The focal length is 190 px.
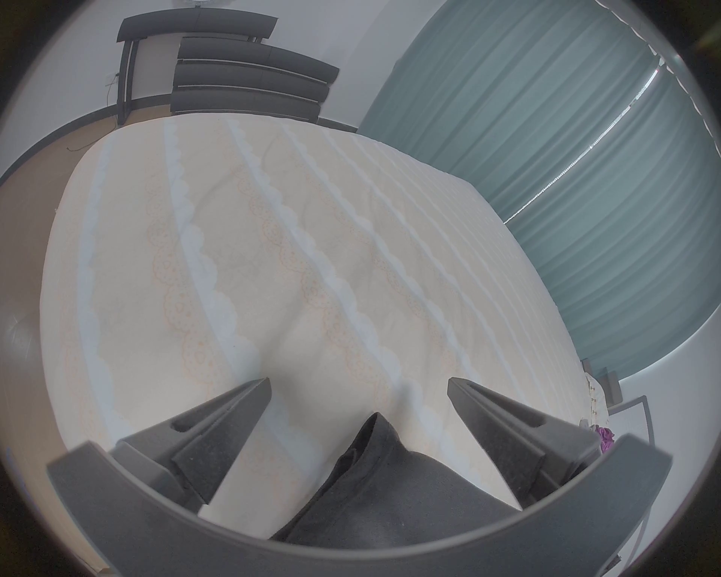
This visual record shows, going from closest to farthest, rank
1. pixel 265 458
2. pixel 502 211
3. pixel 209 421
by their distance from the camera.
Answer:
1. pixel 209 421
2. pixel 265 458
3. pixel 502 211

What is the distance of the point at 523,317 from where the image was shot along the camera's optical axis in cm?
34.4

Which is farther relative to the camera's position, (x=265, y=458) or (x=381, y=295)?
(x=381, y=295)

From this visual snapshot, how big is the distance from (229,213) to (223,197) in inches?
0.78

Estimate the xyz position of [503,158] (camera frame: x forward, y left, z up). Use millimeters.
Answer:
(950, -952, 853)

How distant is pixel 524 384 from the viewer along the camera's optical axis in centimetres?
22.2

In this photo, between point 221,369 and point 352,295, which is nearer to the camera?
point 221,369

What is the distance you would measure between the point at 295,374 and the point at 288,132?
309mm

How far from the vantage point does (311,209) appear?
0.566ft

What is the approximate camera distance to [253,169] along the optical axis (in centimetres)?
15.9

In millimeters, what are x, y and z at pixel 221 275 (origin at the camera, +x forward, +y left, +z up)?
(103, 83, 7)

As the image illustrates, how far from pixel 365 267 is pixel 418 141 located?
1741 millimetres

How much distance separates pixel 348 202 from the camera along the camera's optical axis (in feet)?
0.686

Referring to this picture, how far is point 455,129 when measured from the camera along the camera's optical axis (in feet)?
3.583

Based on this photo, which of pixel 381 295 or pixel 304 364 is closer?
pixel 304 364

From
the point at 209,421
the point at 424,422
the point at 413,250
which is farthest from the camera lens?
the point at 413,250

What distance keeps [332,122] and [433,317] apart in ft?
7.019

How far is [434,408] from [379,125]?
7.067 ft

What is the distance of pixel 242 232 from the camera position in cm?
12.3

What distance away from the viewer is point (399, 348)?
142 millimetres

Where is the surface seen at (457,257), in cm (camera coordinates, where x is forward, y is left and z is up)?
(28.3, -15.3, 4.7)

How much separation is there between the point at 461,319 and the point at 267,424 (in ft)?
0.677

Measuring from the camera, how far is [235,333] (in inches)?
3.65
